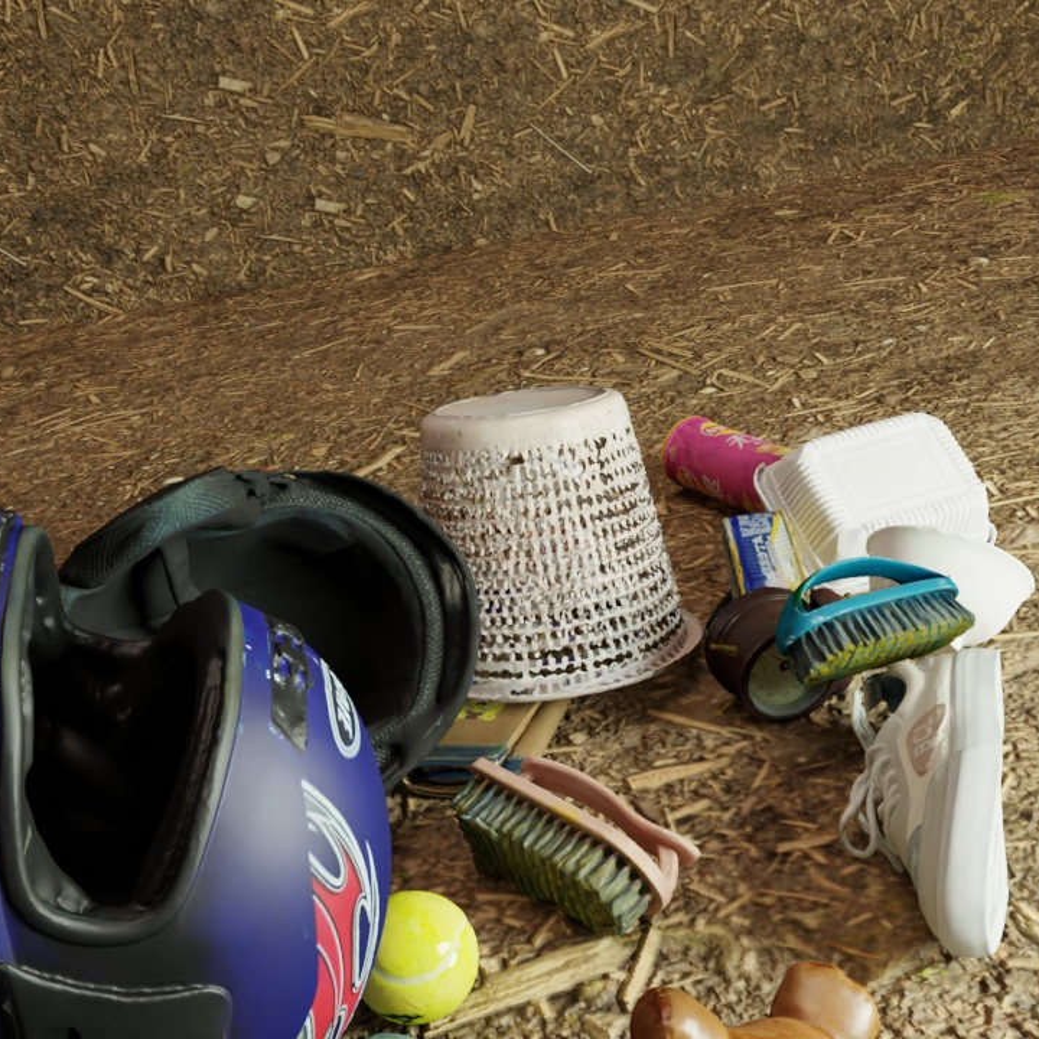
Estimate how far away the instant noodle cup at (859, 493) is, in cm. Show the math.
Edges: (765, 507), (971, 461)
Physical size across the line of sight ≈ 17.0 cm
Apparent size = √((971 - 765)² + (507 - 461)²) = 211 px
Focal length ≈ 1320 px
Distance = focal length × physical size / apparent size = 1320 × 17.0 / 211 = 106.4 cm
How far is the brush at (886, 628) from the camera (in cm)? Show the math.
Edges: (774, 640), (957, 588)
Physical size across the line of sight ≈ 12.2 cm
Apparent size = √((957 - 774)² + (640 - 588)²) = 190 px
Distance = focal length × physical size / apparent size = 1320 × 12.2 / 190 = 84.8 cm
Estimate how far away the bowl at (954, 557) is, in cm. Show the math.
Edges: (882, 529), (986, 642)
Physical size across the line of sight ≈ 10.8 cm
Apparent size = √((986 - 882)² + (642 - 529)²) = 154 px
Distance = focal length × physical size / apparent size = 1320 × 10.8 / 154 = 92.6 cm
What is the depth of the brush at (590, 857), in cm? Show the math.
Edges: (459, 792), (671, 901)
Physical size across the line of sight ≈ 13.5 cm
Apparent size = √((671 - 459)² + (901 - 792)²) = 238 px
Distance = focal length × physical size / apparent size = 1320 × 13.5 / 238 = 74.9 cm
